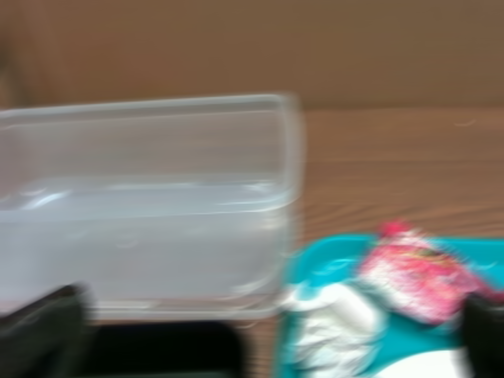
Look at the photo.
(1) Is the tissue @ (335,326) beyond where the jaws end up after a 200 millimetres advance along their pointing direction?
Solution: No.
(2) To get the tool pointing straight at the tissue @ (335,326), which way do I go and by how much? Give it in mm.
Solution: Right by 39 millimetres, down by 121 millimetres.
